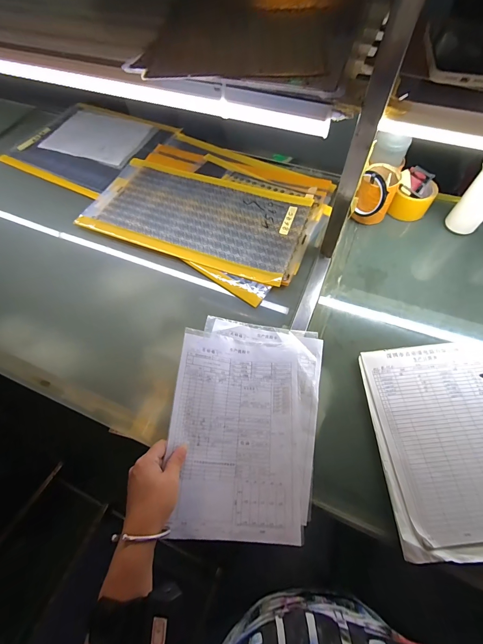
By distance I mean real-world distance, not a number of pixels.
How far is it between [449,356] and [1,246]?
1.036 metres

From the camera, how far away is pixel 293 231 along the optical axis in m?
0.675

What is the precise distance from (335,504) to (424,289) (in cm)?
45.1

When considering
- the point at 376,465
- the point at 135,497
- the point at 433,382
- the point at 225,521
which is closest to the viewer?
the point at 135,497

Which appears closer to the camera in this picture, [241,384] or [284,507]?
[284,507]

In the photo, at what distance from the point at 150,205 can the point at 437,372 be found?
73.1cm

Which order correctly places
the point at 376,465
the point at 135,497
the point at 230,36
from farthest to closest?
the point at 230,36
the point at 376,465
the point at 135,497

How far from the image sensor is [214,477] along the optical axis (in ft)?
1.423

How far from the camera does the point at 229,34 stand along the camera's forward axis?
1.403m

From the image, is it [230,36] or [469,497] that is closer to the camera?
[469,497]

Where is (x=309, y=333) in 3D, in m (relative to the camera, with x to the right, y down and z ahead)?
(0.132, 0.022, 0.555)

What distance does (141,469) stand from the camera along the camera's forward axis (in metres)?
0.377

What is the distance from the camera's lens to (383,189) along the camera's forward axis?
1.966 ft

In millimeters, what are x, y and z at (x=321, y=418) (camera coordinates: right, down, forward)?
(135, 163, 484)

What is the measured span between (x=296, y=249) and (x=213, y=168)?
366mm

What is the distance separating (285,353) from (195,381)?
0.563 ft

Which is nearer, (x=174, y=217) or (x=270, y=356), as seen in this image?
(x=270, y=356)

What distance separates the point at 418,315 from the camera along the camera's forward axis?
0.589 meters

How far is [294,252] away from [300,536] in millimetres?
519

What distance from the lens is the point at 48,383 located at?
52.1cm

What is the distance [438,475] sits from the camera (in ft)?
1.413

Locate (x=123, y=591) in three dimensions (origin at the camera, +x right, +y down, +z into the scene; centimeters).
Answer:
(-12.5, 28.6, 30.4)

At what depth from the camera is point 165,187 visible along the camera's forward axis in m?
0.760
